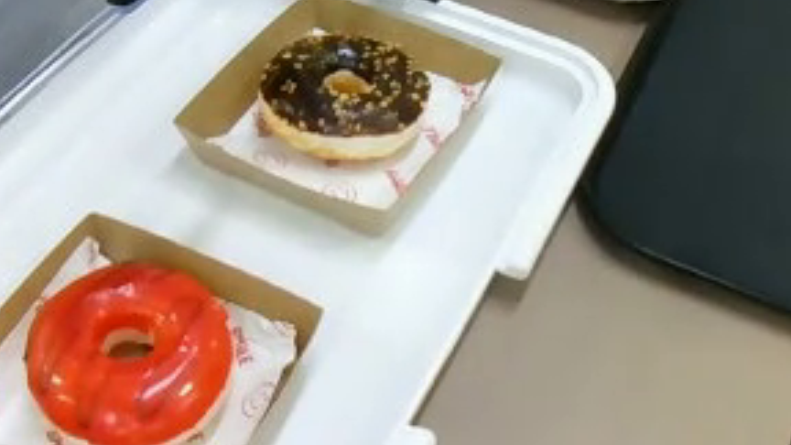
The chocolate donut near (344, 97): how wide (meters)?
about 0.093m
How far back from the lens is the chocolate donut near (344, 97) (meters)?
about 0.533m
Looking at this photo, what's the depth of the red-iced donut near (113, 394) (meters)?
about 0.391m
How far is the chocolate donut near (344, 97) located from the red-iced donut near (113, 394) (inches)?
about 8.4in
